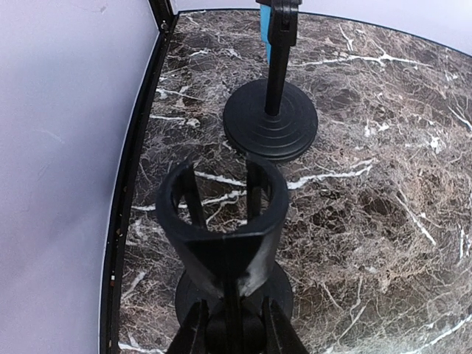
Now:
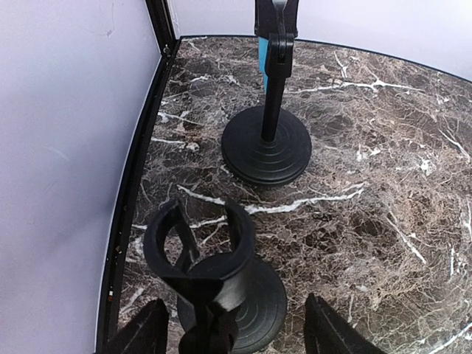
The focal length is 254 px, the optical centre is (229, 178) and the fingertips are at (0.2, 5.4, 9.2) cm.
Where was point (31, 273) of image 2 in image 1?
[27, 260]
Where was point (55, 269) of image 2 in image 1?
[53, 255]
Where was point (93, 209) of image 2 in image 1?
[92, 191]
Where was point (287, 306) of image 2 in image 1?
[293, 289]
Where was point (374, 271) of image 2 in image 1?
[383, 251]
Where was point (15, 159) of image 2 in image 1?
[6, 144]
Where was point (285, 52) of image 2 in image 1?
[289, 18]
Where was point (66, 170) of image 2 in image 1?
[61, 152]
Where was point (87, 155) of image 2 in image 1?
[83, 136]
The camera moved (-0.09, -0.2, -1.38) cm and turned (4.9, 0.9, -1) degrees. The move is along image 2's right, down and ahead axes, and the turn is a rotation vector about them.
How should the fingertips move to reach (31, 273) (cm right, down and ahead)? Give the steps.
Same point in image 1: (27, 260)
Lens distortion: noticeable, but triangulation still works here
Without the rotation = (27, 260) rotated by (-4.9, -0.9, 1) degrees = (12, 282)
Shift in x = 12 - 31 = -19 px
Pixels from centre = 12 - 229 = -217 px
Depth = (focal length * move right - pixels from centre * move ahead) / shift = (254 * (-0.09) - (-217) * (-1.38)) / (-19) = (-22.86 - 299.46) / (-19) = -322.32 / (-19) = 17.0 cm
Right of the camera ~ -18.1 cm
Down from the camera ~ 8.7 cm
Offset = (right, down, depth) - fingertips = (-18.1, 8.7, 17.0) - (0.2, 5.4, 9.2) = (-18.3, 3.3, 7.8) cm
Is that point where the fingertips would close? no
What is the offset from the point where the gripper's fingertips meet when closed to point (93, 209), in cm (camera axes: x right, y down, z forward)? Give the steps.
Same point in image 1: (92, 191)
Lens distortion: too large to triangulate
Depth ~ 27.9 cm
Right of the camera ~ -16.8 cm
Down from the camera ~ 3.9 cm
Offset = (right, down, depth) - fingertips = (-16.8, 3.9, 27.9) - (0.2, 5.4, 9.2) = (-17.0, -1.5, 18.7) cm
Is that point where the fingertips would close? no
